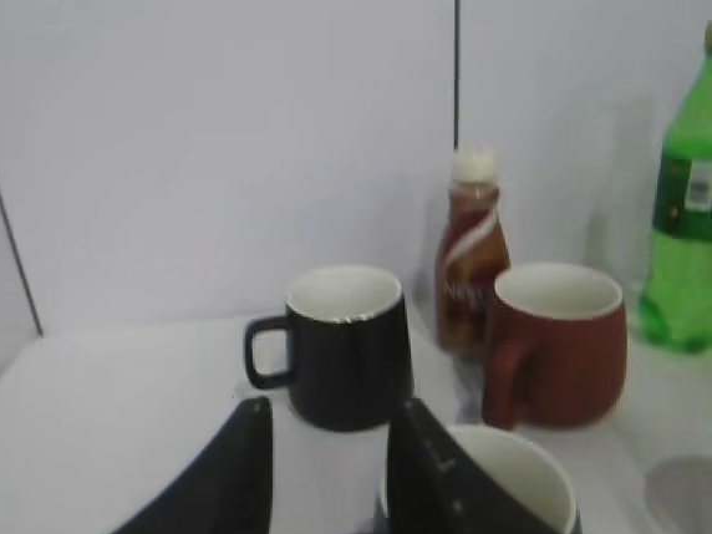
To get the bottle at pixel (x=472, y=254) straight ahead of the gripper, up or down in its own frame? down
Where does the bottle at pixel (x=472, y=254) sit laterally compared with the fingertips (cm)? 11.2 centimeters right
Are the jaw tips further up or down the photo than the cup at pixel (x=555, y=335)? down
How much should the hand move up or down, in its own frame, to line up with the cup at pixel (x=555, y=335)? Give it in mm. 90 millimeters down
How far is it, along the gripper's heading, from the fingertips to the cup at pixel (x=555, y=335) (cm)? 22.7 centimeters
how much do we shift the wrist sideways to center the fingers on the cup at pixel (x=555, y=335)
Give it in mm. 139 millimeters right
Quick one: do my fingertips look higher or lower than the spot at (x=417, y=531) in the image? higher
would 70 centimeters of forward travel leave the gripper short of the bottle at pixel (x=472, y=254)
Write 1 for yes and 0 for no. 0
